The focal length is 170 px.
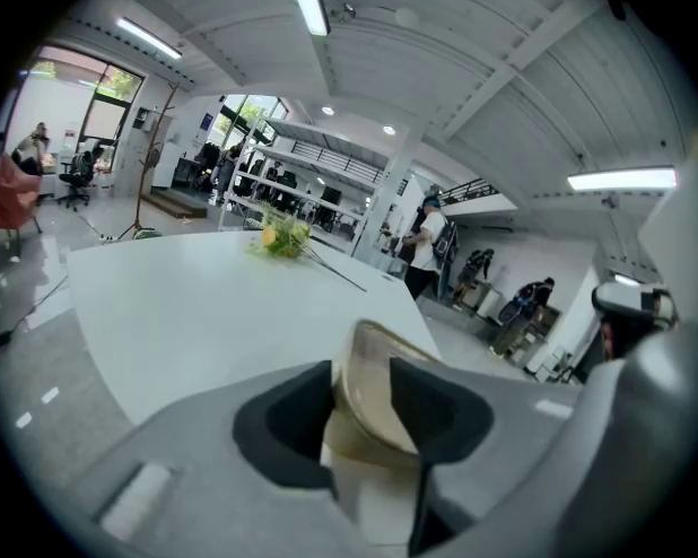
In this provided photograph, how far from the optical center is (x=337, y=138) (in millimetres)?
1756

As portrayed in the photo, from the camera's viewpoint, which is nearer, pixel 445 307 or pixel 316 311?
pixel 316 311

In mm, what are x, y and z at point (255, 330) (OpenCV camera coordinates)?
(-113, 62, 188)

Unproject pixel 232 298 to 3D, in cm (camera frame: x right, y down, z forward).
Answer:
(-16.5, 2.8, 21.5)

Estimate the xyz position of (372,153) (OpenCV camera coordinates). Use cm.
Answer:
(27.8, -157.6, 183.4)

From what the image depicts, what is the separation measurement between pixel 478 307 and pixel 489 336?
4.123 ft

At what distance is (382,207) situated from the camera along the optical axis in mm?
2315

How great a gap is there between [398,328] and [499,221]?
5399 millimetres

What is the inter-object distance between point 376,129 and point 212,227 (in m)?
5.857

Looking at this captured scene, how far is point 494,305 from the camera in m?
3.455

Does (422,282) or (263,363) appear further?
(422,282)

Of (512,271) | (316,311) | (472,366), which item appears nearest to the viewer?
(316,311)

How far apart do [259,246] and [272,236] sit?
46 mm

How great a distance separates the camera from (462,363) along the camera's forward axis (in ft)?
6.038

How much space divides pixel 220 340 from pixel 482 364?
3055mm

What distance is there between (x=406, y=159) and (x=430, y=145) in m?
0.617

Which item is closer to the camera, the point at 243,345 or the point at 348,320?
the point at 243,345

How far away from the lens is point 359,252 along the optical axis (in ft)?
8.118

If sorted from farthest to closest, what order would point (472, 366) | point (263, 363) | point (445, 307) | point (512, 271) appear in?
point (512, 271), point (445, 307), point (472, 366), point (263, 363)

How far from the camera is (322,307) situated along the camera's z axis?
30.1 centimetres

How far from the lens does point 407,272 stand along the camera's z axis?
225.5 centimetres

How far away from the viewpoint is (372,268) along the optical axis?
0.781m

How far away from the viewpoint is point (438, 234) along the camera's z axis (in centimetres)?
189.6
